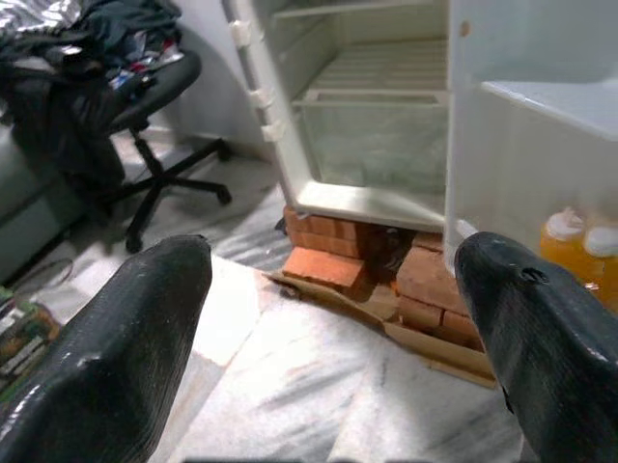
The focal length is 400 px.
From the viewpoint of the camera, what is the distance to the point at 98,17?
112.6cm

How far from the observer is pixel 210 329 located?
1.061 m

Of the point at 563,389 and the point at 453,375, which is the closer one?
the point at 563,389

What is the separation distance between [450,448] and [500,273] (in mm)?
819

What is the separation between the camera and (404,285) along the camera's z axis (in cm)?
82.1

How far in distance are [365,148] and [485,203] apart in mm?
359

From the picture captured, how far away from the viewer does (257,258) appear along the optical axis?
1206mm

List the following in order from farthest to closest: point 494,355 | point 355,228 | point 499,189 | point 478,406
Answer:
point 355,228, point 478,406, point 499,189, point 494,355

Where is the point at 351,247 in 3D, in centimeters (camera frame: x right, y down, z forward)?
(10.4, 3.9, 100.8)

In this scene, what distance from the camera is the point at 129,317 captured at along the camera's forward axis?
0.063 m

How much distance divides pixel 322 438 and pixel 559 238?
0.607m

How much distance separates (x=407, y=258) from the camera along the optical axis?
84.3 centimetres

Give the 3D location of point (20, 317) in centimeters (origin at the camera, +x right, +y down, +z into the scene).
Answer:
(-77.1, 22.7, 103.7)

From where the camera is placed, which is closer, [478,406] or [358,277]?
[478,406]

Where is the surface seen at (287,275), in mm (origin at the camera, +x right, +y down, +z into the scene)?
(-65, 117, 1064)

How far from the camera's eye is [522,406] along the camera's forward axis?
0.240 feet

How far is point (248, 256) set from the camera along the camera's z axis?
1226 mm

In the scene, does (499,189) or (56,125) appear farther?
(56,125)

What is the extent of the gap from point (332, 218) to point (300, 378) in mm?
384

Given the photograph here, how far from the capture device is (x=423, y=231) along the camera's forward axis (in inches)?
34.25

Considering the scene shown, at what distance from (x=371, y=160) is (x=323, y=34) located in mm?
322

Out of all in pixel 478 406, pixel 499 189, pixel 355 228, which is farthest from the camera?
pixel 355 228

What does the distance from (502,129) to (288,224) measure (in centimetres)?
66.9
